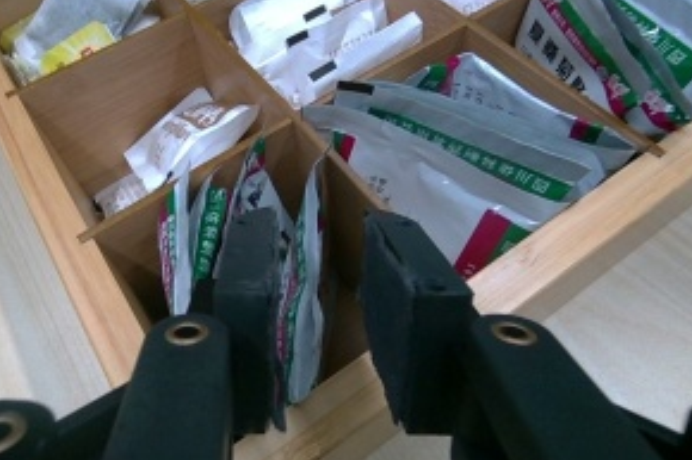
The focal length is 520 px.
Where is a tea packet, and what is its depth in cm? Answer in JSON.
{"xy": [466, 79], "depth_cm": 16.6}
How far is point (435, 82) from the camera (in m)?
0.163
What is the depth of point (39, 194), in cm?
15.0
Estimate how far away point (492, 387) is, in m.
0.061
